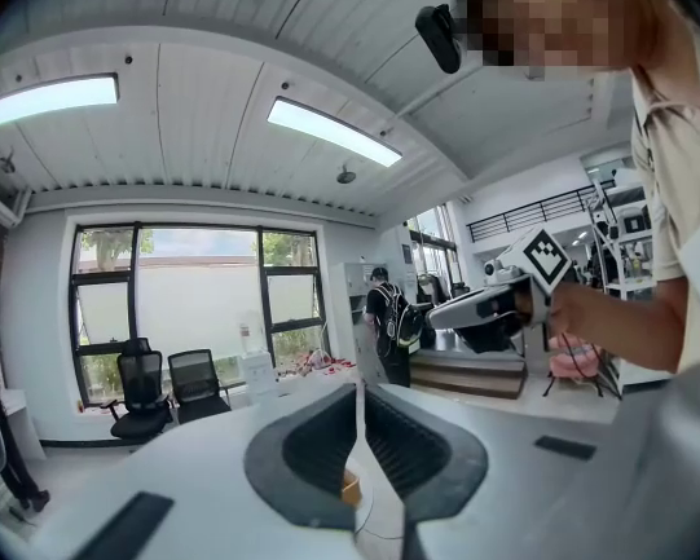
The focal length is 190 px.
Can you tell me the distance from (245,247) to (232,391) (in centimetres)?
195.7

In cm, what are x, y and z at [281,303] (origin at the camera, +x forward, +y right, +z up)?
(283.2, -103.0, -34.7)

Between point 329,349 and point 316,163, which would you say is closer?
point 316,163

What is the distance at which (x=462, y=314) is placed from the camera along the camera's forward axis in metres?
0.217

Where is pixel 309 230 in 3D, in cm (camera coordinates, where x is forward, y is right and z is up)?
(327.3, -69.0, 84.7)

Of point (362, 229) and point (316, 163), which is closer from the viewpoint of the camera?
point (316, 163)

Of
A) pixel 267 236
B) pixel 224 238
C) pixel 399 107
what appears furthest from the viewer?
pixel 267 236

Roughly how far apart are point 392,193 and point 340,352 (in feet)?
8.631

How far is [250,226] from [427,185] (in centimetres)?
276.3

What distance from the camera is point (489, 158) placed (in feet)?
6.631

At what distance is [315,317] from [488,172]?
3.310m

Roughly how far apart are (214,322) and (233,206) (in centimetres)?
154.5

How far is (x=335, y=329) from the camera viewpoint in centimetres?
291.2

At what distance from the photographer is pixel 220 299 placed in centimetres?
235.6

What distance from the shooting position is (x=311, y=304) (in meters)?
3.130

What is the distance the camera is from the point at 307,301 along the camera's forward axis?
3102 mm

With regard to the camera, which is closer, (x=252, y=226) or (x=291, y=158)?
(x=291, y=158)

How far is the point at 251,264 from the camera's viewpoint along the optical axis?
105.78 inches

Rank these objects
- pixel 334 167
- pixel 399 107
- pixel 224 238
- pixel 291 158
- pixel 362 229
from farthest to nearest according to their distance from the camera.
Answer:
pixel 362 229
pixel 224 238
pixel 334 167
pixel 291 158
pixel 399 107

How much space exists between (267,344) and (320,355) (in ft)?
2.546

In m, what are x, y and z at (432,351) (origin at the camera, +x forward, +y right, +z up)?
(3.113, 1.442, -1.243)

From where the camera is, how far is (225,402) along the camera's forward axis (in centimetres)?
157.9

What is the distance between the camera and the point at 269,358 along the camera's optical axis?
78.84 inches
